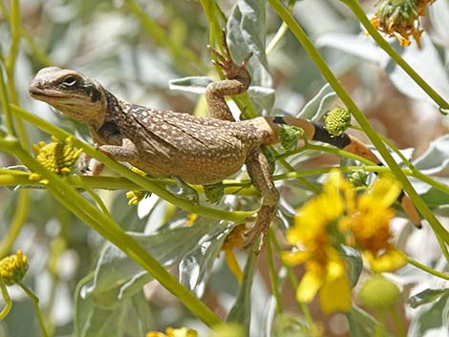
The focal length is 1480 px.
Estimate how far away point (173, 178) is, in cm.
47.0
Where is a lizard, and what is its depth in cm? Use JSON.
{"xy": [189, 133], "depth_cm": 47.3}
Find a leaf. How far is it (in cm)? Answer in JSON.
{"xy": [158, 248], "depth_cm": 51.6}
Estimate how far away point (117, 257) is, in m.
0.507
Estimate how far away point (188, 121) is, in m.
0.478
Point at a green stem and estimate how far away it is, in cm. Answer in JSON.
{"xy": [134, 176], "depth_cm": 43.5}
